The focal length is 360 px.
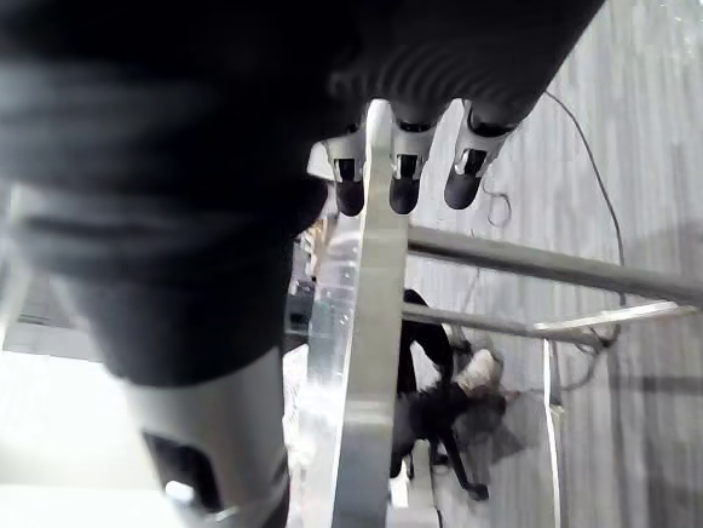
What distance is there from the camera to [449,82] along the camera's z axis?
73 mm

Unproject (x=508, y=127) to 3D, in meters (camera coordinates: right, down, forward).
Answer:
(0.046, -0.040, 0.109)

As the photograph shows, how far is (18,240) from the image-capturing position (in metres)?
0.06

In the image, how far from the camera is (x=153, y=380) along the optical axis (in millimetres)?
71

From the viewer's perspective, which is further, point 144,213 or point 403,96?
point 403,96

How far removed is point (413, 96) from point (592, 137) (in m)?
1.16

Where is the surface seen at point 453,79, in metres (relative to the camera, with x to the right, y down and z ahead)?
(0.020, -0.036, 0.072)

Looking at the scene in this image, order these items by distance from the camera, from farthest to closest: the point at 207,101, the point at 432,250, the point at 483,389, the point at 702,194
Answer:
the point at 483,389 > the point at 702,194 > the point at 432,250 > the point at 207,101

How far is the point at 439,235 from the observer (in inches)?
19.70

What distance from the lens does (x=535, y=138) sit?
3.980 ft

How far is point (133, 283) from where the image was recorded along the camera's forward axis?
61 mm

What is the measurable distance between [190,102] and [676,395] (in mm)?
963

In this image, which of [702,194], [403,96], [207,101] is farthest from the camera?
[702,194]

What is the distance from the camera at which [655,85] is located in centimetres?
84.2

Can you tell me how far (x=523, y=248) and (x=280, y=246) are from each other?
0.54m

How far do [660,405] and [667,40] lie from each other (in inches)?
31.48

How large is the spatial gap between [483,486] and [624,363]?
66.1 cm

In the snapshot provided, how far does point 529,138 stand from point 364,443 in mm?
1322

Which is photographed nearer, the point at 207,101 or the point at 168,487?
the point at 207,101

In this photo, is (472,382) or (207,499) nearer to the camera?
(207,499)

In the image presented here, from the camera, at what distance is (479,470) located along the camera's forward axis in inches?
48.06

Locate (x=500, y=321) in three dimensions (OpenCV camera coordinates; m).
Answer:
(0.368, 0.142, 0.905)

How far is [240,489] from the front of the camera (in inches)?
3.48
